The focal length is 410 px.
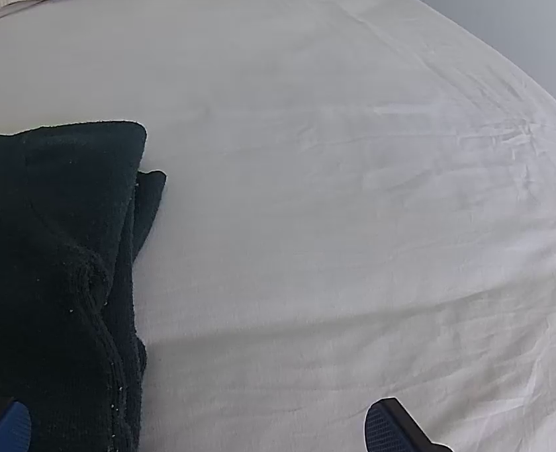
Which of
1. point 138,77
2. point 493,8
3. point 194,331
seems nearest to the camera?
point 194,331

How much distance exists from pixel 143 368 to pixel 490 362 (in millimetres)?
189

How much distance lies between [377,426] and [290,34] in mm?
495

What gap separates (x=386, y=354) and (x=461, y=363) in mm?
47

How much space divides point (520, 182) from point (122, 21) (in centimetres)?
51.9

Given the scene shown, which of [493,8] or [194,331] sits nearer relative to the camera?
[194,331]

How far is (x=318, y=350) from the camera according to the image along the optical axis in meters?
0.194

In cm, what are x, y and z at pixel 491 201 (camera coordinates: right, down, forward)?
(17.3, -2.5, 29.8)

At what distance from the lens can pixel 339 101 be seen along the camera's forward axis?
0.367 metres

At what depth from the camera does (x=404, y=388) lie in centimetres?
18.7

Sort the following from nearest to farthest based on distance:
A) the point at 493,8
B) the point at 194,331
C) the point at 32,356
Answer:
1. the point at 32,356
2. the point at 194,331
3. the point at 493,8

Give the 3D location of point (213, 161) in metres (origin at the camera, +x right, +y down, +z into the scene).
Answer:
(-0.044, -0.045, 0.279)

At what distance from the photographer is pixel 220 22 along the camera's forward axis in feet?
1.652

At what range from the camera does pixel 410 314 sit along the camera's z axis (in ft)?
0.707

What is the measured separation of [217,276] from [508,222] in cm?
22.8

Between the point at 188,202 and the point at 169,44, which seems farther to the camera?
the point at 169,44

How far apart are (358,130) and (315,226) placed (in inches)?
5.01

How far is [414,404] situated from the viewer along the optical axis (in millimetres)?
182

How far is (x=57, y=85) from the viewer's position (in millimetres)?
346

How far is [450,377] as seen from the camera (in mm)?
194

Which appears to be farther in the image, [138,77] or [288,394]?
[138,77]

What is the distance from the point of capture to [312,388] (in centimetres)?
18.1

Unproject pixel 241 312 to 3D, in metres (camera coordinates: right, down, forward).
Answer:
(-0.018, 0.043, 0.201)
